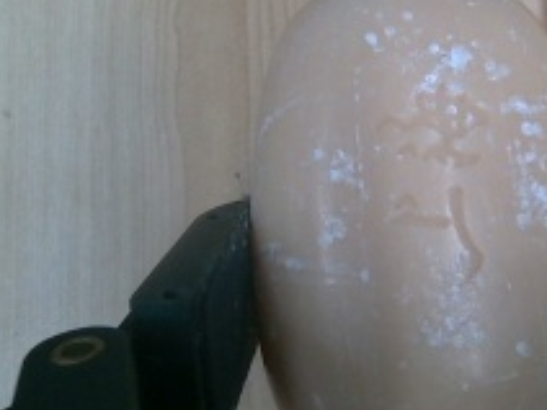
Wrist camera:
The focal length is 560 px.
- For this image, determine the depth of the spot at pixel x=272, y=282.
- It's 7.9 centimetres away.
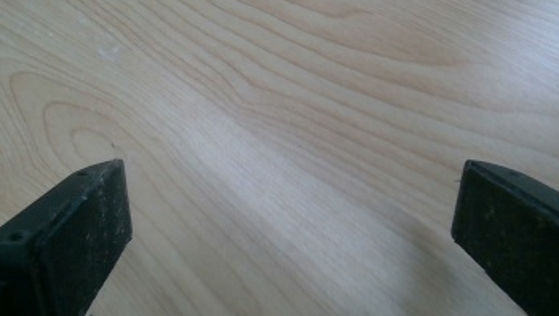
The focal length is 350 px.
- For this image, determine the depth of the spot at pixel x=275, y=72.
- It's 14.8 centimetres away.
